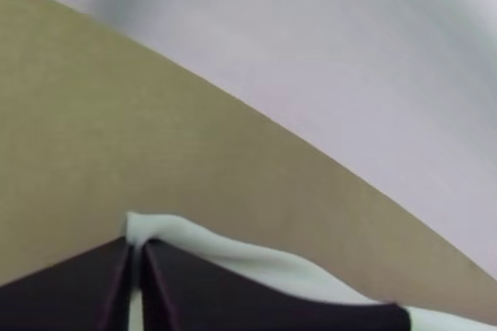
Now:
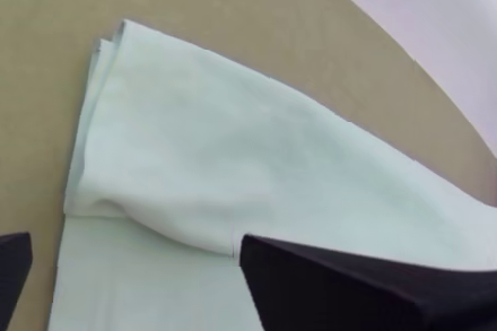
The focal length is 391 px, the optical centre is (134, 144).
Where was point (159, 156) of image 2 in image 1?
out of view
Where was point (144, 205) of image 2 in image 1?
out of view
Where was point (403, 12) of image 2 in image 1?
[462, 188]
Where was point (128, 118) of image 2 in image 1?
out of view
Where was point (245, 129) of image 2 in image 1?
out of view
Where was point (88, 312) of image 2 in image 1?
out of view
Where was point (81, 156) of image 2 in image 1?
out of view
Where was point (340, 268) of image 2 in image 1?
on the gripper
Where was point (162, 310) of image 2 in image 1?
out of view
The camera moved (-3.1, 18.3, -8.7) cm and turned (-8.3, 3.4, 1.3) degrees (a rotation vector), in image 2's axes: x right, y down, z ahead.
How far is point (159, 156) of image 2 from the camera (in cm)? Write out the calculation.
Same point in image 1: out of view, so can't triangulate
Estimated depth ≈ 23.8 cm
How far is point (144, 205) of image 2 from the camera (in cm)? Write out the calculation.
Same point in image 1: out of view, so can't triangulate
Estimated depth ≈ 22.3 cm
